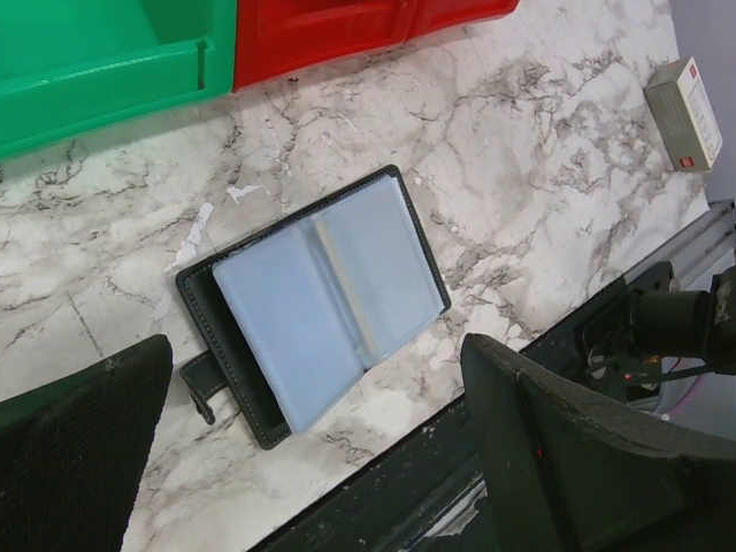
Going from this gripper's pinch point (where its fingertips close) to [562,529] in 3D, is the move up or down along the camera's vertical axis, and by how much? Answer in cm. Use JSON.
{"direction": "down", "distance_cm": 2.3}

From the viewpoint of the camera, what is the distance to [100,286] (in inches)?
8.41

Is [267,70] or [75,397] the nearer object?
[75,397]

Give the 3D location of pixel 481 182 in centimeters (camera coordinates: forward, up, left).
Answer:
(38.1, 7.0, -8.4)

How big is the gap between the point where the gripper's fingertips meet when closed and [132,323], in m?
0.117

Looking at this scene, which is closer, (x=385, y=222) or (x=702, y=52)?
(x=385, y=222)

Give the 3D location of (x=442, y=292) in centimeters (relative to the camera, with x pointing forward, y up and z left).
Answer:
(33.8, -1.1, -4.9)

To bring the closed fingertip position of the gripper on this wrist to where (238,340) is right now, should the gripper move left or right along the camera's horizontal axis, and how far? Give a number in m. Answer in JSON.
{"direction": "left", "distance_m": 0.049}

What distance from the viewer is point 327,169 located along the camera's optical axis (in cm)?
29.3

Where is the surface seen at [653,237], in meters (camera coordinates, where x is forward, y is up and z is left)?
(0.556, 0.042, -0.309)

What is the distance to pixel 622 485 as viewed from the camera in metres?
0.069

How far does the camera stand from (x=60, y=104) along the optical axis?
6.82 inches

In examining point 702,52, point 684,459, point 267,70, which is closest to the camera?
point 684,459

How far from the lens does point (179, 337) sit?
0.769 feet

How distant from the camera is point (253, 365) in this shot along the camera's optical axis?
24.9 centimetres

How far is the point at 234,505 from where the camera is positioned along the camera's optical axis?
24.7 cm

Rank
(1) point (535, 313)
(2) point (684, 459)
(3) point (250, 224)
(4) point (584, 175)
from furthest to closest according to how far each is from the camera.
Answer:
(4) point (584, 175) → (1) point (535, 313) → (3) point (250, 224) → (2) point (684, 459)

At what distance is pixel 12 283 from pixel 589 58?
511 mm

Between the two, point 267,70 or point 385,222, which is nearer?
point 267,70

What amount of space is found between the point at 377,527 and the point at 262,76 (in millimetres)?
265

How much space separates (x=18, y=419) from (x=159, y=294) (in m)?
0.156

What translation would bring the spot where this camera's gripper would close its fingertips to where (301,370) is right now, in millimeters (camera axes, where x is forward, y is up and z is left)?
(106, -28, 19)

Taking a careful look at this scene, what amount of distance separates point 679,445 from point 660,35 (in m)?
0.677

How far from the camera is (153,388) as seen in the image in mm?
130

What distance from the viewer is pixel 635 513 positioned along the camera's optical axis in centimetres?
6.6

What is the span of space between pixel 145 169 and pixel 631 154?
49.4cm

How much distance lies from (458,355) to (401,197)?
0.398 ft
